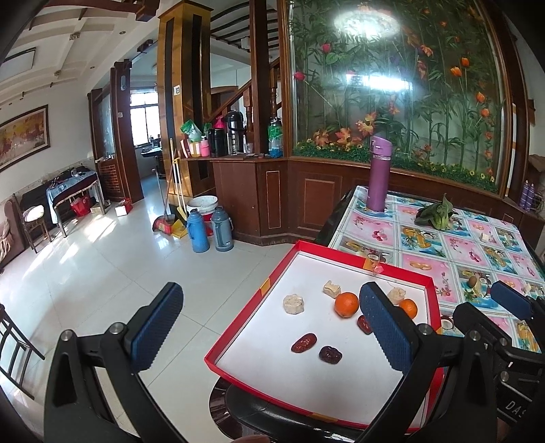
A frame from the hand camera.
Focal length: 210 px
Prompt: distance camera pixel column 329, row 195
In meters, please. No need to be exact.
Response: approx. 1.5 m

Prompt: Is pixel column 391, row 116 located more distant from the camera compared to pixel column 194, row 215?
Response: no

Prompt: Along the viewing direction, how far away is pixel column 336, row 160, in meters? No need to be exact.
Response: approx. 1.4 m

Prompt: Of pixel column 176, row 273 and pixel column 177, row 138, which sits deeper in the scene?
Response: pixel column 177, row 138

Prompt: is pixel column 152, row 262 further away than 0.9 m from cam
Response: yes

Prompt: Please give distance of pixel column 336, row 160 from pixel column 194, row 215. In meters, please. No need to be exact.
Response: approx. 1.2 m

